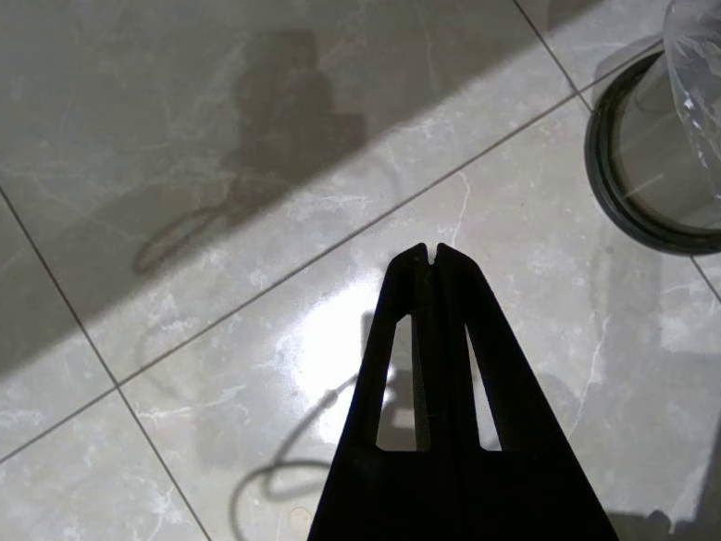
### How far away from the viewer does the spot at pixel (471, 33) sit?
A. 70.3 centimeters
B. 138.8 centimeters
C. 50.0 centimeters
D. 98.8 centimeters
A

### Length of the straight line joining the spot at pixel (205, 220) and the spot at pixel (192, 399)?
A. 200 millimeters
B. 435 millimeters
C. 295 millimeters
A

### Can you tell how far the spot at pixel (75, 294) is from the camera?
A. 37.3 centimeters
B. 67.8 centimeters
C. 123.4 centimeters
B

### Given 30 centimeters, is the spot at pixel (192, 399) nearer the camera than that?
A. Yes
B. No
B

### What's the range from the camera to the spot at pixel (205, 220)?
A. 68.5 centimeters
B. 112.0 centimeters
A

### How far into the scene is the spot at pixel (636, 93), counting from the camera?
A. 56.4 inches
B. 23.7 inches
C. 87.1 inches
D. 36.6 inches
B

